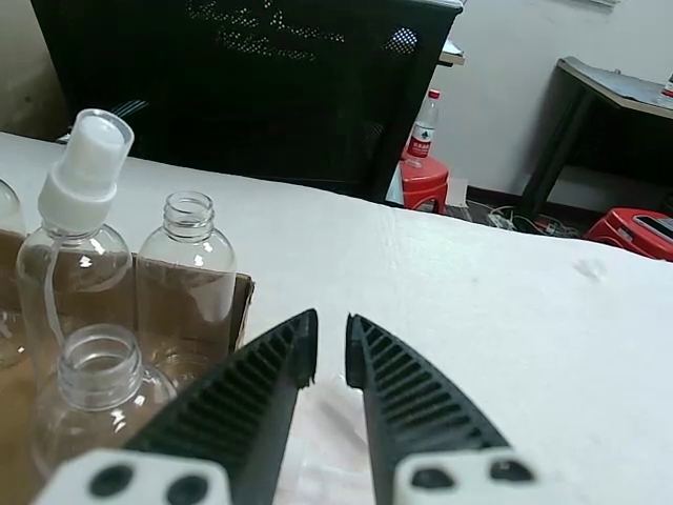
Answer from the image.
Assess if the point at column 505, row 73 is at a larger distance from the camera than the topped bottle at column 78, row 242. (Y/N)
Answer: Y.
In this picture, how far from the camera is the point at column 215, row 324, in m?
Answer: ~0.234 meters.
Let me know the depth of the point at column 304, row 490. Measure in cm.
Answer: ~22.9 centimeters.
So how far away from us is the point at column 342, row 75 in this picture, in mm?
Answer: ~582 millimeters.
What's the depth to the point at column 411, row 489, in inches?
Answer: ~2.9 inches.
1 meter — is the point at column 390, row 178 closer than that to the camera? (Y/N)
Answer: Y.
